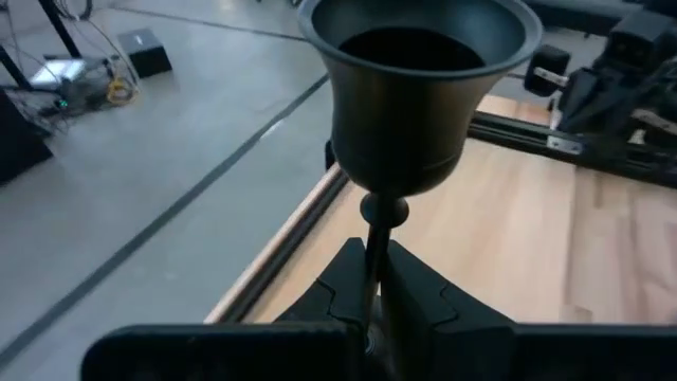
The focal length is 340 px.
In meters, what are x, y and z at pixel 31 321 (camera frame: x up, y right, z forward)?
(-0.521, -1.271, 1.390)

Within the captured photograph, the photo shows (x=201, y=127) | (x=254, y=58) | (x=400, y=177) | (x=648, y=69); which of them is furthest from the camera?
(x=254, y=58)

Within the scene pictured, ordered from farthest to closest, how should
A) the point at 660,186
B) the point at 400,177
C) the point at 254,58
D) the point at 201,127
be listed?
the point at 254,58 → the point at 201,127 → the point at 660,186 → the point at 400,177

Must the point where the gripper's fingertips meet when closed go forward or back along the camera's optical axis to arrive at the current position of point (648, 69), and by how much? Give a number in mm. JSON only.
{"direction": "forward", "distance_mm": 255}

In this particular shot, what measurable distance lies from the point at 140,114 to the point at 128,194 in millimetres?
892

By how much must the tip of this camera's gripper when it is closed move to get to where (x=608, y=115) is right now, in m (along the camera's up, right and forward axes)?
(0.107, 0.291, 0.272)

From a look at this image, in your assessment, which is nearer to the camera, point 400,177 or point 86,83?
point 400,177

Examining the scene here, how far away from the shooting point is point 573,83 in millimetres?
401

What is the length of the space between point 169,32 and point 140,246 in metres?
2.914

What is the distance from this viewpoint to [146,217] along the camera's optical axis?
178.0 centimetres

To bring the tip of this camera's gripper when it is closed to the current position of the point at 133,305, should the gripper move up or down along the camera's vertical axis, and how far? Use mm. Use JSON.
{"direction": "down", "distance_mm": 448}

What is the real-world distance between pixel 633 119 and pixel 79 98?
331.6 cm

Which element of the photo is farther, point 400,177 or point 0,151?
point 0,151

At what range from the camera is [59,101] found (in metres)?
2.566

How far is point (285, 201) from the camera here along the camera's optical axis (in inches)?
71.86

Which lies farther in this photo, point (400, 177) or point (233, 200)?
point (233, 200)

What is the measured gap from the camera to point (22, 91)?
2.602m

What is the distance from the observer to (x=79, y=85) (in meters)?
2.707

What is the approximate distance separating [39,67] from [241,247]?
2.728 metres

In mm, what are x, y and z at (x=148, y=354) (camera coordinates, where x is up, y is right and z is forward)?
(-17, -20, 36)

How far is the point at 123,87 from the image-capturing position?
8.924 ft

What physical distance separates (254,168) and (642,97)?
1.859 metres

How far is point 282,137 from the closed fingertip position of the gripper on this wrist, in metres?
2.206

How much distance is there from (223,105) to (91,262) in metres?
1.412

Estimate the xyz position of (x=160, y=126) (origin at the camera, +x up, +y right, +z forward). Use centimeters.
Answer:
(47.6, -127.5, 239.6)

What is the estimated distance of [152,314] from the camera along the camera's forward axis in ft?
4.574

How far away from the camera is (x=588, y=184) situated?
60.2 cm
